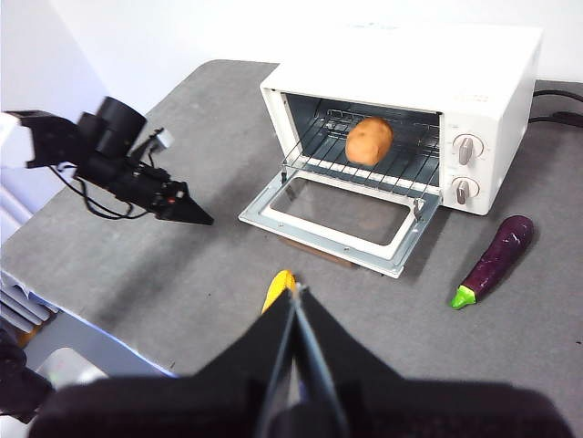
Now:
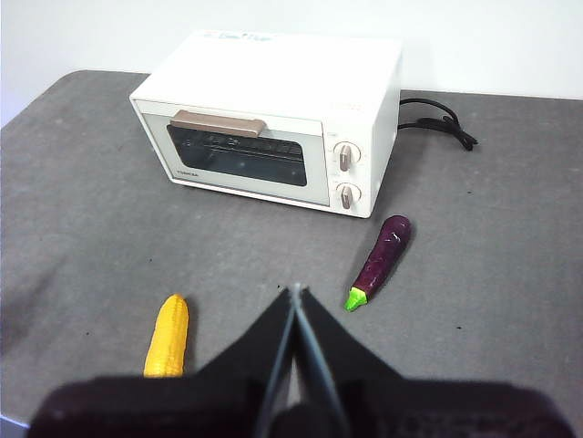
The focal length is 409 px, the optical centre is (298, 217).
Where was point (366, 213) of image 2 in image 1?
[483, 210]
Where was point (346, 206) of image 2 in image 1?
[461, 201]
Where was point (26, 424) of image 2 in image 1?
[155, 364]
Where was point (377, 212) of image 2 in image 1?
[496, 210]
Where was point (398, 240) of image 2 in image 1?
[517, 242]
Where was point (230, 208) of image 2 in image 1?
[341, 194]
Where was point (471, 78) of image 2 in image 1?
out of view
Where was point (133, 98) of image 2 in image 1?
[263, 86]
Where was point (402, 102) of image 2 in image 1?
[536, 94]
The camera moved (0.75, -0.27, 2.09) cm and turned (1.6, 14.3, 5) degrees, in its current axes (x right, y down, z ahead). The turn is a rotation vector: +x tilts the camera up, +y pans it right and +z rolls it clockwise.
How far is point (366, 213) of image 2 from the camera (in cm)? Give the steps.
Match in image 1: (483, 210)
Lens distortion: small
Without the rotation = (483, 210) rotated by (-1.6, -14.3, -5) degrees = (370, 211)
Disparity in x = 370 - 366 = 4 px, too small to triangulate
Depth by eye ≈ 62.0 cm
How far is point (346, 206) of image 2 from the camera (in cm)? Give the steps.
Match in image 1: (461, 201)
Lens distortion: small
Without the rotation = (461, 201) rotated by (-1.6, -14.3, -5) degrees = (350, 204)
Disparity in x = 350 - 346 = 4 px, too small to triangulate
Depth by eye ≈ 59.8 cm
